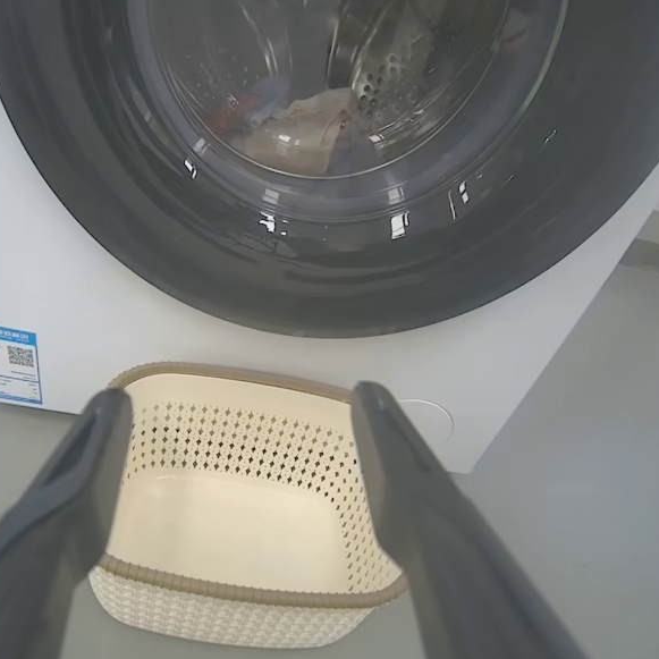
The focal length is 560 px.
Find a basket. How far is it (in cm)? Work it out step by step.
Position in the image: (243, 564)
Endpoints: (240, 644), (272, 375)
Apparent size = sqrt((272 - 240)**2 + (644 - 375)**2) = 271 px
Actual size ~ 22.9 cm
Distance from the camera = focal length * actual size / apparent size = 560 * 22.9 / 271 = 47.3 cm
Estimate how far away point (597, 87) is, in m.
0.348
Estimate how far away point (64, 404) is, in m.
0.591
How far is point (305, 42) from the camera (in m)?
0.395
